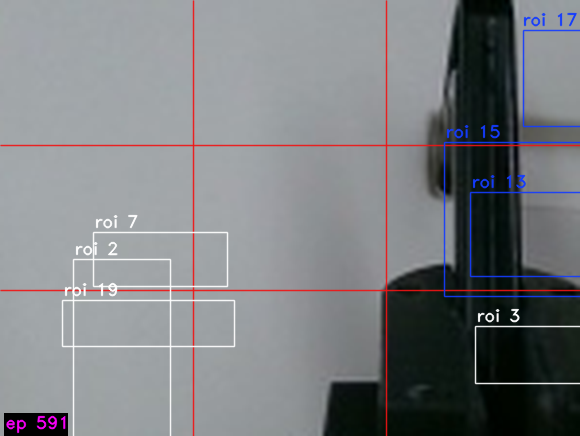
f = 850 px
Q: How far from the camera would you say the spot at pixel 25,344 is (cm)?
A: Depth: 15.9 cm.
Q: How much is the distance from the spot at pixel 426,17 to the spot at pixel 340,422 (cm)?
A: It comes to 12.1 cm.
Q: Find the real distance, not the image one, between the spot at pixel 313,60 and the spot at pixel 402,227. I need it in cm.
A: My estimate is 4.2 cm.
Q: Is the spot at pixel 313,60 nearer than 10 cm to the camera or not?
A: no
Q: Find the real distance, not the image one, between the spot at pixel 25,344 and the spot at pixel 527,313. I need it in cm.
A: It's about 10.0 cm.
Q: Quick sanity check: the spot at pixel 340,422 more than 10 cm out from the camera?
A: no
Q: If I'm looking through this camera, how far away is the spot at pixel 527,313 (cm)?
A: 9.3 cm from the camera.
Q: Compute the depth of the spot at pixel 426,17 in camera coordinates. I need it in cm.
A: Roughly 18.4 cm.
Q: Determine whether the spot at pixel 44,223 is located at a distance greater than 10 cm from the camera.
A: yes
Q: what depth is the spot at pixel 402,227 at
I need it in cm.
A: Its depth is about 16.6 cm.
